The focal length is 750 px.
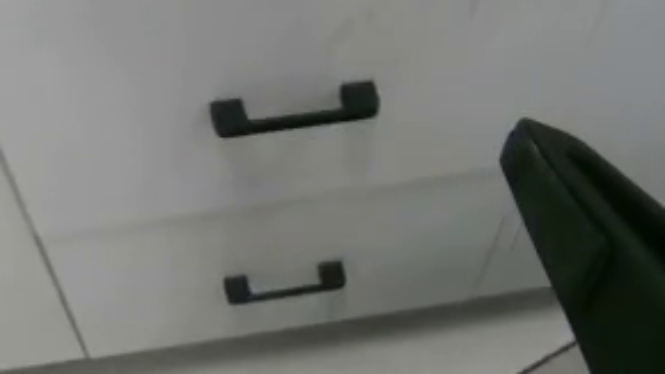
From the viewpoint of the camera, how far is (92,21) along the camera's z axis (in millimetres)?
397

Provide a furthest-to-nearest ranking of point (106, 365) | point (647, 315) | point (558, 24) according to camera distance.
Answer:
point (106, 365), point (558, 24), point (647, 315)

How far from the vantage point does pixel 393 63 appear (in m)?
0.48

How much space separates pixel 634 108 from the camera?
0.58m

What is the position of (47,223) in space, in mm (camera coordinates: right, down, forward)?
(-201, 26, 504)

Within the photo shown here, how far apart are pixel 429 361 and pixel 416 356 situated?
0.048ft

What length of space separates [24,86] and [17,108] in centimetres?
1.9

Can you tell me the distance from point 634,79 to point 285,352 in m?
0.41

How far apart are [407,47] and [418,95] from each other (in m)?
0.04

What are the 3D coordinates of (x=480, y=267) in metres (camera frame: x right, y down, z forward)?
(0.124, 0.071, 0.694)

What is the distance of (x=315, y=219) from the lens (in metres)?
0.58

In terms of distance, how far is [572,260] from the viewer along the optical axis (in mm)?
119

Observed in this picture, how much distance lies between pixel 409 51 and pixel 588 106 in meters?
0.16

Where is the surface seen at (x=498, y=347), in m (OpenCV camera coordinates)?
(0.163, 0.164, 0.813)

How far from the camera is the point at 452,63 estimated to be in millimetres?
498

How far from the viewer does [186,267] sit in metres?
0.58

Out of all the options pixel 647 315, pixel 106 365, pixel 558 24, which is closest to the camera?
pixel 647 315

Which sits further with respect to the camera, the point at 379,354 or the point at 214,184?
the point at 379,354

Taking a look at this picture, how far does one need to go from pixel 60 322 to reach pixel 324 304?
231 millimetres

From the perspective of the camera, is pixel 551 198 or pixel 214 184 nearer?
pixel 551 198

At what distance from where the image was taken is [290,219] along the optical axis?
571mm

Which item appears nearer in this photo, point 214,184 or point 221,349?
point 214,184

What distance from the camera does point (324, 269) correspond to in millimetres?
631
